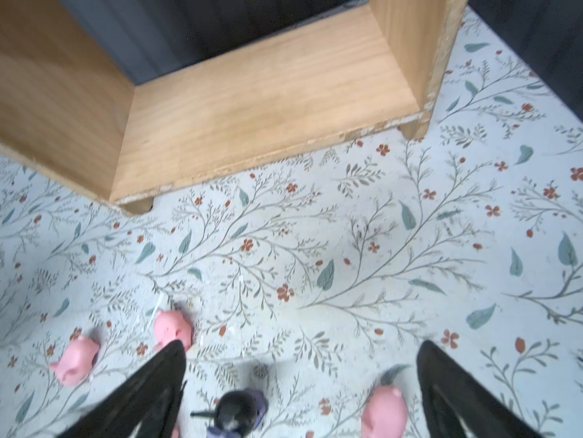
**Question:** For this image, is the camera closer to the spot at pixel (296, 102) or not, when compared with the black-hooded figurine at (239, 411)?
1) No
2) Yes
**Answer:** 1

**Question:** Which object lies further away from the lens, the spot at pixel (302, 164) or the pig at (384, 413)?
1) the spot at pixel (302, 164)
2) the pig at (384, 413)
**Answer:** 1

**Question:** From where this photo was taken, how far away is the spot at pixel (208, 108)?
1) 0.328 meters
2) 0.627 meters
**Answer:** 1

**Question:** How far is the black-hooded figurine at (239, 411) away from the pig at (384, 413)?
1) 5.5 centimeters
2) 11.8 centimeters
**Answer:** 2

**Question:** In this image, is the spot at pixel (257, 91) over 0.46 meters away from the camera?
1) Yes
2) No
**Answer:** 2

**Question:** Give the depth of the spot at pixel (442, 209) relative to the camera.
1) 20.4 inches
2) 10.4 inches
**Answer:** 2

